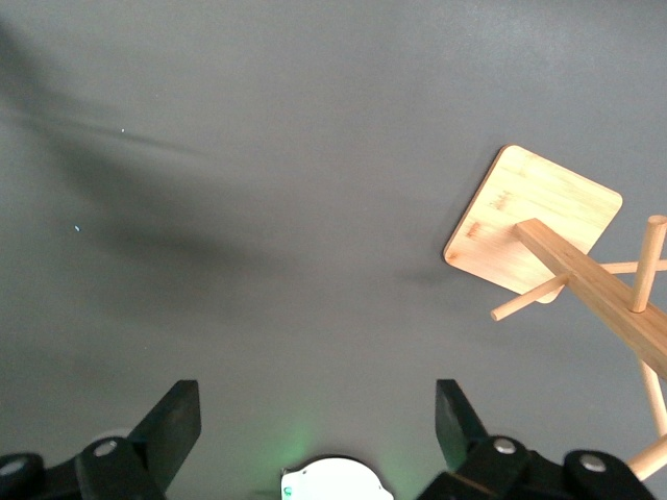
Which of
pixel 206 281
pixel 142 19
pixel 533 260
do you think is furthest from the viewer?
pixel 206 281

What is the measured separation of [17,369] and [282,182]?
20.25 inches

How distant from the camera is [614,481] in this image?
9.0 centimetres

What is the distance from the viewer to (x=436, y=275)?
52.7 centimetres

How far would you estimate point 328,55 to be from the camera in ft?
1.43

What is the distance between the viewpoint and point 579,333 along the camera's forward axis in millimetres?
550

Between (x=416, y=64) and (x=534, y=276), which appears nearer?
(x=416, y=64)

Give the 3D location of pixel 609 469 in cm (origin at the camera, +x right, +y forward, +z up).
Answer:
(6.3, 9.3, -5.1)

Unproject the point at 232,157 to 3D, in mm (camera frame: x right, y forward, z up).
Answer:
(-124, 481, 112)

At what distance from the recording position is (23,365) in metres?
0.61

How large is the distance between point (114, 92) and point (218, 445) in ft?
1.77

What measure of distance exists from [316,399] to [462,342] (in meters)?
0.23

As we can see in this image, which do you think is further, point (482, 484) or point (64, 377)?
point (64, 377)

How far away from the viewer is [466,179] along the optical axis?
1.573ft

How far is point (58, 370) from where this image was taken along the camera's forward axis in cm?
61.0

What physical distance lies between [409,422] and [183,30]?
23.77 inches

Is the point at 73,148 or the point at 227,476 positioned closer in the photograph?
the point at 73,148

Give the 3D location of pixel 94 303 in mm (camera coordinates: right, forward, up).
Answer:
(-341, 565, -74)

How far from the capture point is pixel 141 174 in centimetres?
49.3

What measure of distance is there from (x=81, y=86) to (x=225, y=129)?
170mm

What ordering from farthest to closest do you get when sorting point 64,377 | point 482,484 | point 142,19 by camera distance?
point 64,377
point 142,19
point 482,484

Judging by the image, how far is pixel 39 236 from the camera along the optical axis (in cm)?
53.0

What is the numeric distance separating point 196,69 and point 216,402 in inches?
18.55
